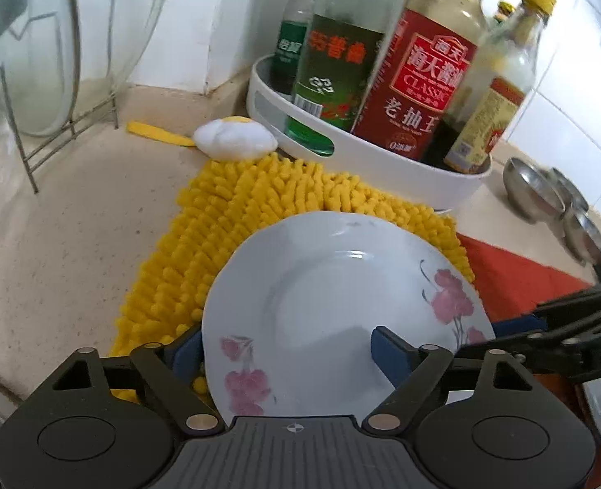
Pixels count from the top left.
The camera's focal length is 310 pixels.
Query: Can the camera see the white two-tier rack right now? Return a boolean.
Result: False
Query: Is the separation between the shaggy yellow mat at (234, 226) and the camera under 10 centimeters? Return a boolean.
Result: False
